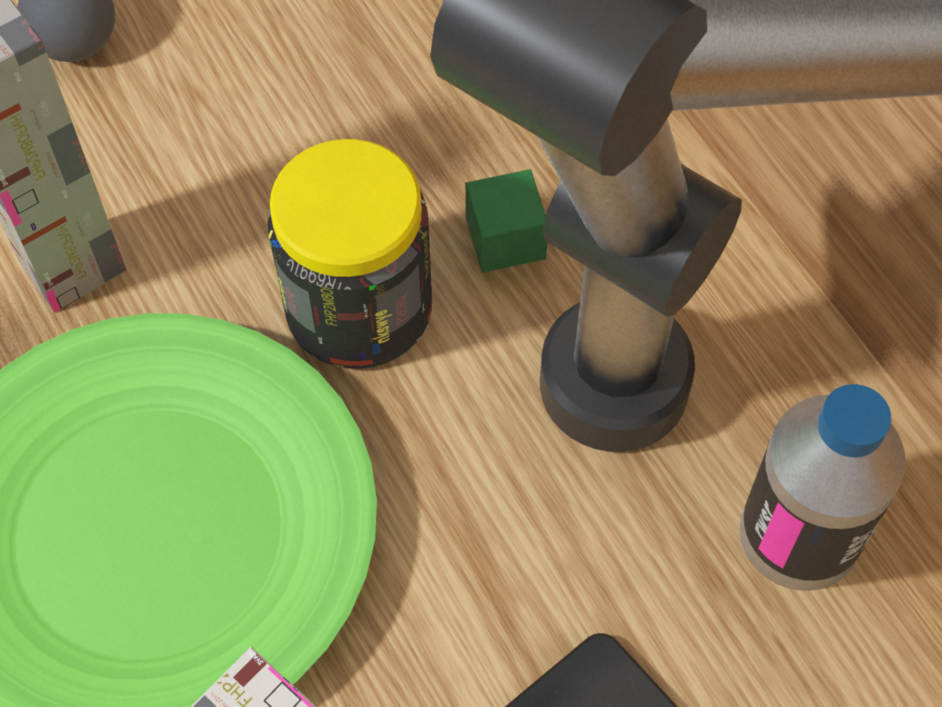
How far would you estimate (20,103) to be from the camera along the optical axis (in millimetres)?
751

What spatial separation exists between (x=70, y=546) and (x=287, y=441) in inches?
4.85

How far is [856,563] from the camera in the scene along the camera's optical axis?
0.82 meters

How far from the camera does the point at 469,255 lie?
2.994 ft

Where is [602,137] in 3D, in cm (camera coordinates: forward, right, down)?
(49.5, 4.1, -6.7)

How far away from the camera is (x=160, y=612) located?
809 mm

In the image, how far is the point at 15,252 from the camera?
0.90 metres

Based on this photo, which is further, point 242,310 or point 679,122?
point 679,122

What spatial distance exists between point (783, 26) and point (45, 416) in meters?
0.48

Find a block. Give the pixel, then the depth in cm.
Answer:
(505, 220), 87.9 cm

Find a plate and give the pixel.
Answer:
(172,512)

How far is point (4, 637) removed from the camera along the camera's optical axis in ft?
2.61

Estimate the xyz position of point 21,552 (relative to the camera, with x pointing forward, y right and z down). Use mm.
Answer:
(824, -231, 102)

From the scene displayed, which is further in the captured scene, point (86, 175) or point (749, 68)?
point (86, 175)

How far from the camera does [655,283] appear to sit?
2.298 ft

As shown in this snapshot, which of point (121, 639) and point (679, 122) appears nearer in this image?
point (121, 639)

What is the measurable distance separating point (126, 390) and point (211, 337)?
0.176 feet

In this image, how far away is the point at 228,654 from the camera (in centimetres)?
79.3

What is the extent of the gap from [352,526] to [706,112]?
32.1 cm
